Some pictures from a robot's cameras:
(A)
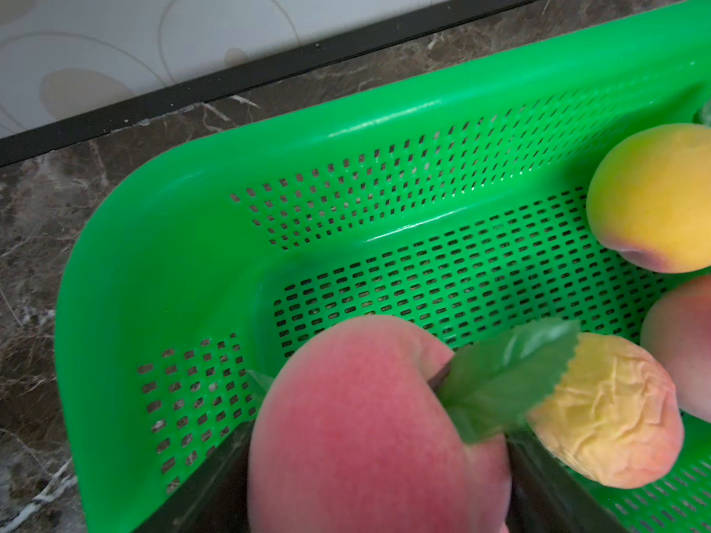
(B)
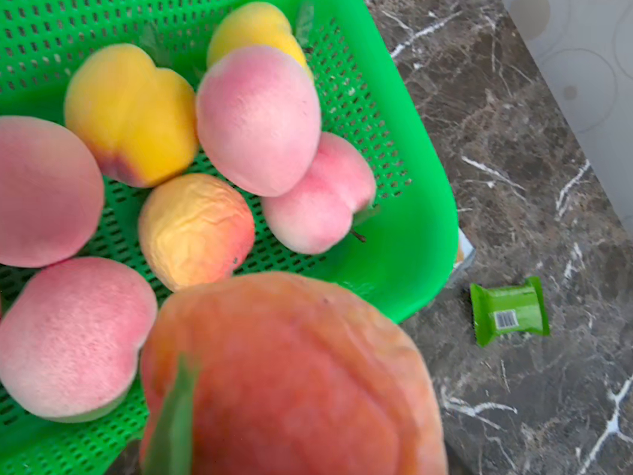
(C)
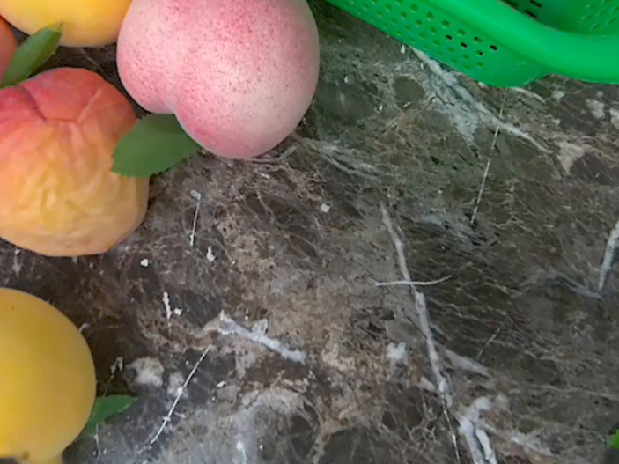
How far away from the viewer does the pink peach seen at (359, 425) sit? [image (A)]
65 mm

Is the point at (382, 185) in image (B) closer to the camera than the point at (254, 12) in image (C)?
No

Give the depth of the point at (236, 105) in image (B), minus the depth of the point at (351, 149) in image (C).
-75 mm

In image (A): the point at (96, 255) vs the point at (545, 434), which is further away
The point at (545, 434)

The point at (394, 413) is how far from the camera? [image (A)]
66 mm

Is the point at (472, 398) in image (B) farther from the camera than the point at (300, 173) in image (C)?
Yes

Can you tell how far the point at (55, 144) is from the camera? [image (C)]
215 mm

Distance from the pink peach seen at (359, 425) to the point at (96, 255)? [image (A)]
111 mm

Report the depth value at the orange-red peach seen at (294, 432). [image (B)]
64 mm

